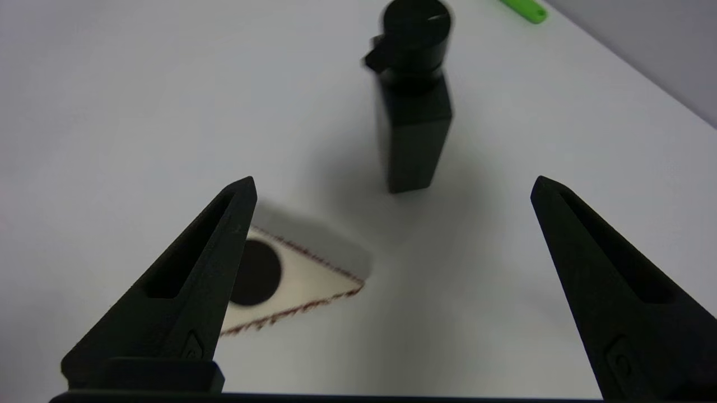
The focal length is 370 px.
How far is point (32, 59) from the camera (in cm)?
35.9
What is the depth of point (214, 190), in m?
0.31
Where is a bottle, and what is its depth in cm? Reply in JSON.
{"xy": [404, 57], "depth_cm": 17.3}
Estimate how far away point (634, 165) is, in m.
0.30
